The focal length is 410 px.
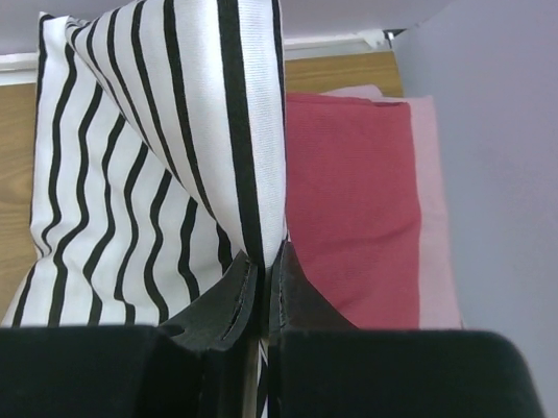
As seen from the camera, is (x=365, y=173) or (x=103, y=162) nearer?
(x=103, y=162)

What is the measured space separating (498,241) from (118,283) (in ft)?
1.020

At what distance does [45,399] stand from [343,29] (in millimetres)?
366

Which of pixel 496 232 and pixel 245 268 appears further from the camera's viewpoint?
pixel 496 232

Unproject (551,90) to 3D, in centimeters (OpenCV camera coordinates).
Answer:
(19.7, -8.6, 29.1)

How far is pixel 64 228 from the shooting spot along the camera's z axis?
0.230 metres

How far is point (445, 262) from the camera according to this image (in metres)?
0.317

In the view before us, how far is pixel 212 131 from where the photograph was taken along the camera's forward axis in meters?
0.118

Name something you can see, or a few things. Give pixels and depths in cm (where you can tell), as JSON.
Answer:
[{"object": "red cloth", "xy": [349, 204], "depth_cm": 27.2}, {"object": "striped cloth", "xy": [146, 152]}]

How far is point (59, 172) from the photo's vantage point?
23.2 cm

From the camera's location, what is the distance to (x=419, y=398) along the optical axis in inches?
1.18

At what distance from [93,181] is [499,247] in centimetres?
33.0

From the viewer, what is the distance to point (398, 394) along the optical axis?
30 mm

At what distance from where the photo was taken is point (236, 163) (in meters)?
0.118

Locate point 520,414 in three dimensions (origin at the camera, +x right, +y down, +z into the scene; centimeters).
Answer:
(1.7, 1.5, 3.0)

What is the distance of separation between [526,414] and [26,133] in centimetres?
27.3

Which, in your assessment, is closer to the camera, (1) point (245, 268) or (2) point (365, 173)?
(1) point (245, 268)

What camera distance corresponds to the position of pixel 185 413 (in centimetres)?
4.4
